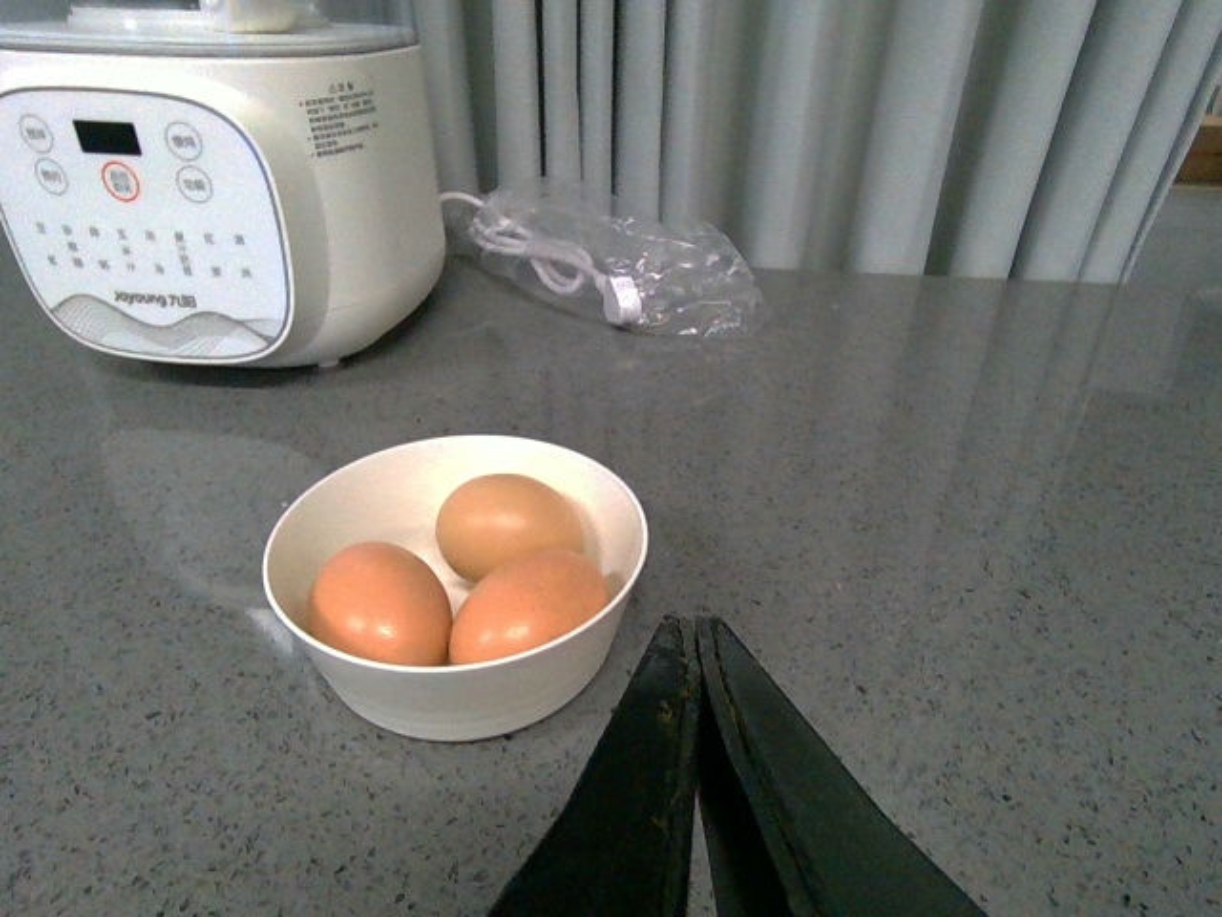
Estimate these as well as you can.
camera frame: the location of the top egg at [499, 520] relative to the white bowl at [384, 497], as left/right, up/down, forward/back distances? Roughly is fine.
5 cm to the right; 1 cm down; 2 cm back
Is the white bowl at [384, 497] less than 5 cm in width? Reply YES or NO.
NO
